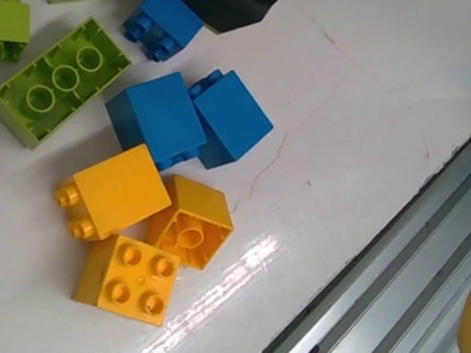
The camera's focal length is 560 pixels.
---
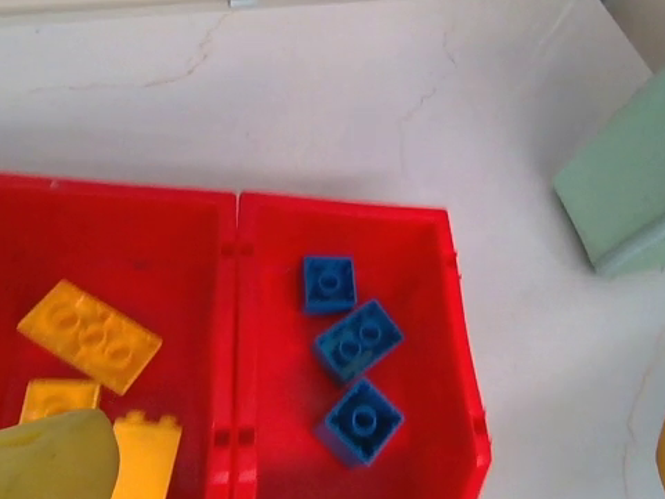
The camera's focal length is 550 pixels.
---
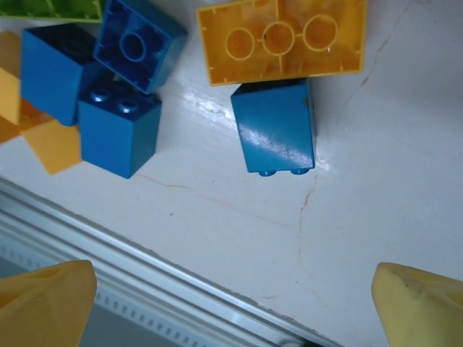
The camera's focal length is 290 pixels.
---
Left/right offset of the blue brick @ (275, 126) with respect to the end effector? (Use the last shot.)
The side-to-side move that centers the gripper on the blue brick @ (275, 126) is 1.8 centimeters to the right.
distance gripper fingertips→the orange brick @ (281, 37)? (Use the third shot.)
Straight-line range from the fingertips to the orange brick @ (281, 37): 9.3 centimeters.
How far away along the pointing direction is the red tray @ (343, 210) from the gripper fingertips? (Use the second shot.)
Along the tool axis, the red tray @ (343, 210) sits beyond the tool tip by 20.8 centimeters.
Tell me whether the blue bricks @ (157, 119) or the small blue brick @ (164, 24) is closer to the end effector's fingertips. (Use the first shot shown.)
Weighing the blue bricks @ (157, 119) against the small blue brick @ (164, 24), the one closer to the hand is the blue bricks.
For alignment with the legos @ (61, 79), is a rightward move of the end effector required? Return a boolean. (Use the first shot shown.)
false
